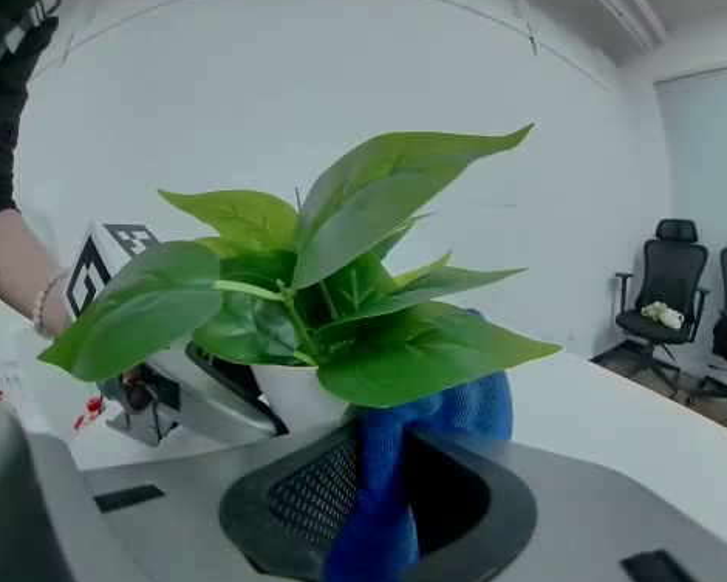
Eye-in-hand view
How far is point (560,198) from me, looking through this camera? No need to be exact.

91 cm.

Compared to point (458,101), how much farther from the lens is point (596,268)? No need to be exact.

29 cm.

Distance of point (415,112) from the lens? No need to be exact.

74 cm.

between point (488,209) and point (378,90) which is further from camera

Point (488,209).

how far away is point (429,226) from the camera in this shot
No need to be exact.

82 cm.

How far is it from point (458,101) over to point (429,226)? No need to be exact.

55 cm.

